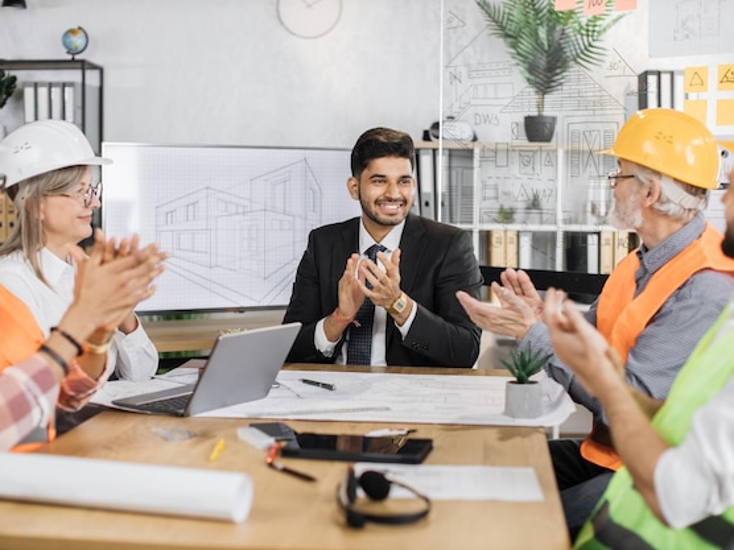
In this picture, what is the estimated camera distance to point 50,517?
1.26m

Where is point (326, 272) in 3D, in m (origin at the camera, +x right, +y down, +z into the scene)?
(-0.13, -0.01, 2.98)

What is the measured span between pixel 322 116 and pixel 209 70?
682 mm

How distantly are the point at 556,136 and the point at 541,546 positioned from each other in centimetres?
272

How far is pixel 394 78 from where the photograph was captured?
16.2 feet

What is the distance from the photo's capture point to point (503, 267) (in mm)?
3983

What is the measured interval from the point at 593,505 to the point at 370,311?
108cm

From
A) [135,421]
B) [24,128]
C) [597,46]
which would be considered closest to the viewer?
[135,421]

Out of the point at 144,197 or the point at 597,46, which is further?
the point at 144,197

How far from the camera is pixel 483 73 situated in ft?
12.7

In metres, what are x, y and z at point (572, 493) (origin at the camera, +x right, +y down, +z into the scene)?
(0.47, 0.50, 2.07)

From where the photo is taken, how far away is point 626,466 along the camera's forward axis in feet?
4.32

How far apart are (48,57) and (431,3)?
2153 mm

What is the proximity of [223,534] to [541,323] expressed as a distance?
3.85ft

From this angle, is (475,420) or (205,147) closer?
(475,420)

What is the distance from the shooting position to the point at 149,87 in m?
4.98

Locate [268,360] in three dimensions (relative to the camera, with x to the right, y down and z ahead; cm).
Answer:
(-22, 19, 204)

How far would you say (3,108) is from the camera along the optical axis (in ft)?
16.4

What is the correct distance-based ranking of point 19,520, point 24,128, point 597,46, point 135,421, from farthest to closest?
point 597,46 → point 24,128 → point 135,421 → point 19,520

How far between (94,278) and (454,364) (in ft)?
4.73

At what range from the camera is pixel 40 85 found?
476cm

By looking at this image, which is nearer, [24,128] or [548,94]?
[24,128]

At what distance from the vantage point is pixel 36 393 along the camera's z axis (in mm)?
1491
